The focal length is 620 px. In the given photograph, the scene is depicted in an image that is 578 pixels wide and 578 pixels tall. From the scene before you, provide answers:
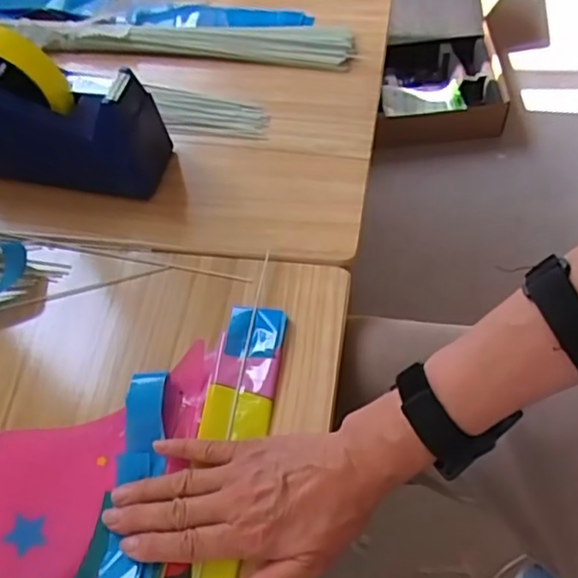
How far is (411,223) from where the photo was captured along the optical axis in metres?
1.17

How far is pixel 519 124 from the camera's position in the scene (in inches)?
48.12

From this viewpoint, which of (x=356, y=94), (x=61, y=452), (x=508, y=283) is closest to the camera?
(x=61, y=452)

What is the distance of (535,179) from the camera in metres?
1.20

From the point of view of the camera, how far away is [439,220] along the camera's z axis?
46.21 inches

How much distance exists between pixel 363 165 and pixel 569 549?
0.35 metres

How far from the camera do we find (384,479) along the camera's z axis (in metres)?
0.37

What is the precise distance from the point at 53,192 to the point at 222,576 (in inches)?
15.14

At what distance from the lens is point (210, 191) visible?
1.897ft

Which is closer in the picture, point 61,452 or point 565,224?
point 61,452

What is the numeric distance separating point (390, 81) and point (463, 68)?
14.7cm

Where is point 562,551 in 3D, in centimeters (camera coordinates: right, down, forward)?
(18.6, 17.9, 40.3)

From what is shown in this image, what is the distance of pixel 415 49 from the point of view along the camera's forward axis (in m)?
1.33

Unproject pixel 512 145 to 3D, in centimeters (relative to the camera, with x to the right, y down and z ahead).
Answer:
(43.1, -27.4, 121.6)

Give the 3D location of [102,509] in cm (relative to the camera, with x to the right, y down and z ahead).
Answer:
(-12.9, 15.2, 42.0)

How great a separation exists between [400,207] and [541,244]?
0.27m

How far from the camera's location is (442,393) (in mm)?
353

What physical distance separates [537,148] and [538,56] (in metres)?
0.25

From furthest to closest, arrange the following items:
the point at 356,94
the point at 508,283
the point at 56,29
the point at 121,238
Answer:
the point at 508,283 → the point at 56,29 → the point at 356,94 → the point at 121,238

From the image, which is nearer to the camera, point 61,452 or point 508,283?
point 61,452

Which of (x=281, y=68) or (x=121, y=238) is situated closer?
(x=121, y=238)

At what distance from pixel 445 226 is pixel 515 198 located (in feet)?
0.48

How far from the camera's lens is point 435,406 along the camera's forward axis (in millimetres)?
359
